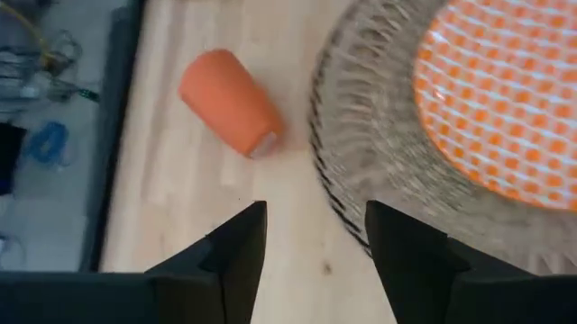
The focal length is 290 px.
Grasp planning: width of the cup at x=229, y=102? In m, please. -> 0.071
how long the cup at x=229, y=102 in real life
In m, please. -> 0.125
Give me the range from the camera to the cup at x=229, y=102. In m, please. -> 0.287
